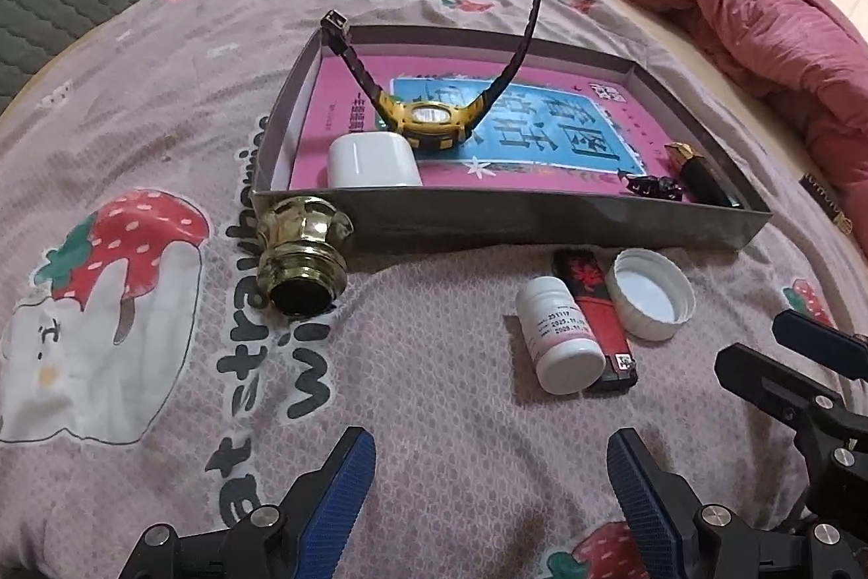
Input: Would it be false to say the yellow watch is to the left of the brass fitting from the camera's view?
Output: yes
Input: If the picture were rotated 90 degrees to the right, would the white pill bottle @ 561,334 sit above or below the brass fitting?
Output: below
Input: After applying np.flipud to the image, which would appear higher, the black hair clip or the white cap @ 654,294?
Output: the white cap
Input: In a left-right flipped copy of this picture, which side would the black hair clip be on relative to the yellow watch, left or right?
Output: left
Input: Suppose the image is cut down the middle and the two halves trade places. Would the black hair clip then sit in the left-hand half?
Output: yes
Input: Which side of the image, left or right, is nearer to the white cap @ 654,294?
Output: right
